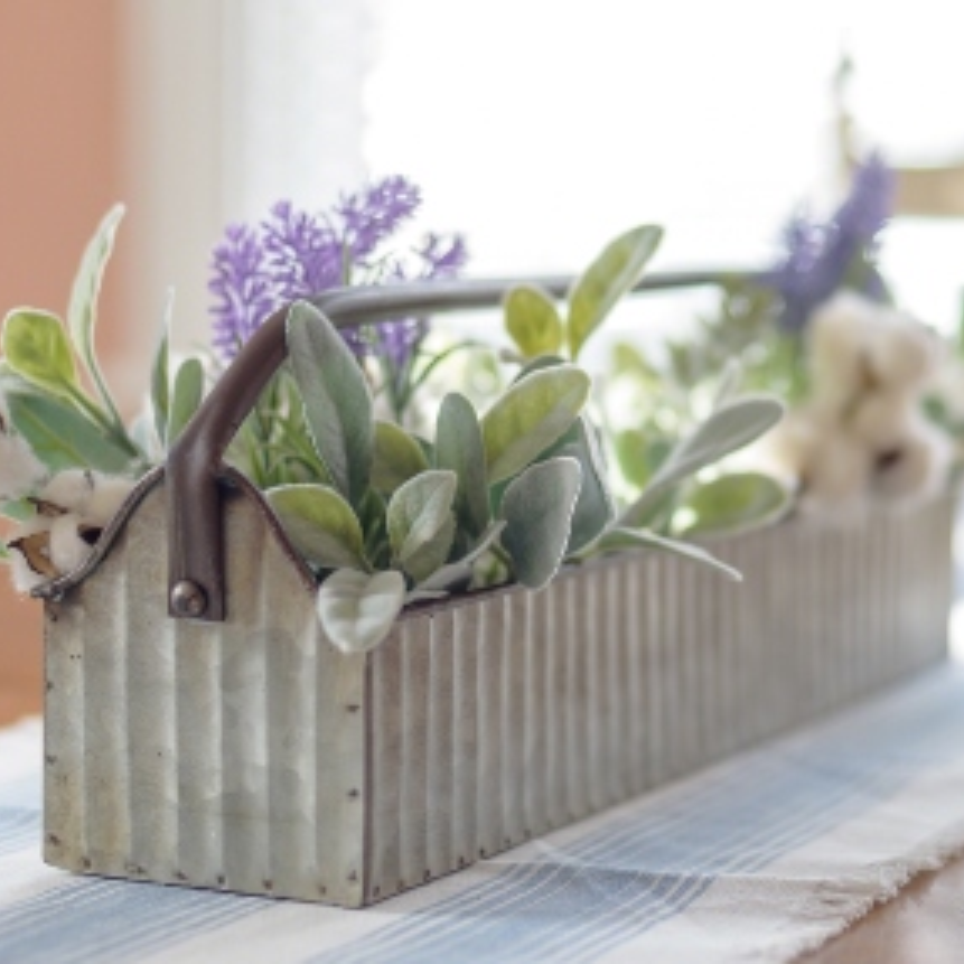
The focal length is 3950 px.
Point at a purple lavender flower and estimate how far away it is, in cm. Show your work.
Pixel: (327, 267)
Opposite edges: (209, 287), (461, 243)
Apparent size = √((461 − 209)² + (287 − 243)²) = 256 px
Physical size ≈ 8.6 cm
Depth = focal length × physical size / apparent size = 3950 × 8.6 / 256 = 132.7 cm
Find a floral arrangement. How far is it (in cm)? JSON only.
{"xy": [438, 414], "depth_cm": 130.8}
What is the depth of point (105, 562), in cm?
128.5
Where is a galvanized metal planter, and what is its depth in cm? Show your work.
Pixel: (441, 693)
Opposite edges: (45, 720), (945, 619)
Apparent size = √((945 − 45)² + (720 − 619)²) = 906 px
Physical size ≈ 29.7 cm
Depth = focal length × physical size / apparent size = 3950 × 29.7 / 906 = 129.5 cm
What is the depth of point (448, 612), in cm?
129.9
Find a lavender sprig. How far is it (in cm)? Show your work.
Pixel: (834, 246)
Opposite edges: (780, 327), (888, 166)
Apparent size = √((888 − 780)² + (327 − 166)²) = 194 px
Physical size ≈ 8.5 cm
Depth = focal length × physical size / apparent size = 3950 × 8.5 / 194 = 173.1 cm
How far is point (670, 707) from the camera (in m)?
1.485
